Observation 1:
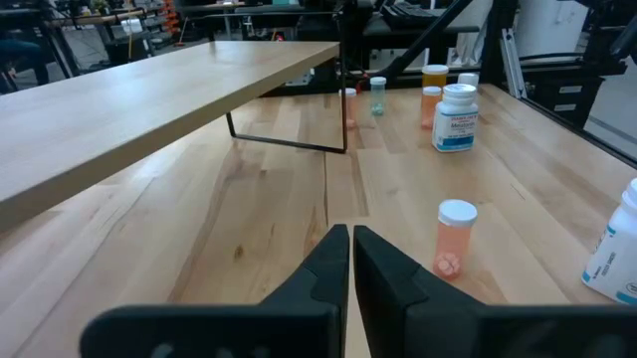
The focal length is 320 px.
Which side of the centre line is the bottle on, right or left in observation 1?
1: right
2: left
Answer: 1
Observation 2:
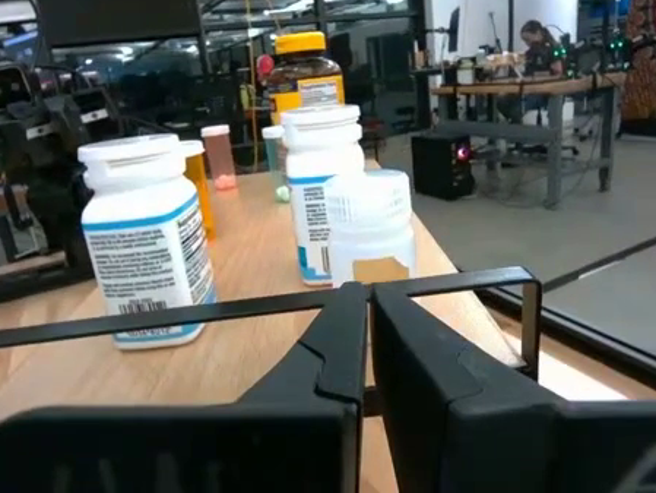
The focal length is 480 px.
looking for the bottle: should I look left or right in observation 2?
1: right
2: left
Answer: 2
